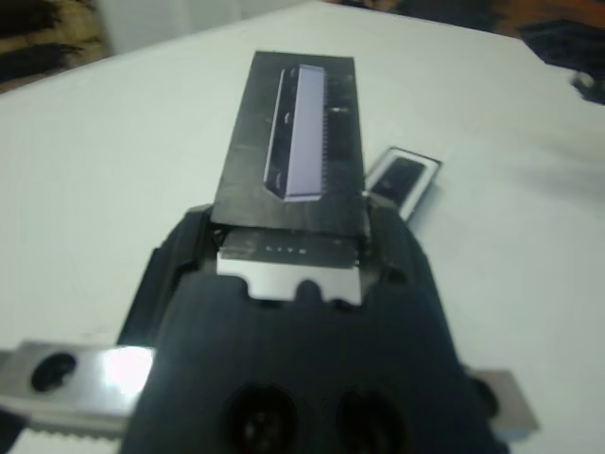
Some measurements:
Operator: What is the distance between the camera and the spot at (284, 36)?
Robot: 589 mm
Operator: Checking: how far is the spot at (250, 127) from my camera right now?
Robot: 115 mm
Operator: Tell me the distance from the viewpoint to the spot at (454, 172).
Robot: 268 mm
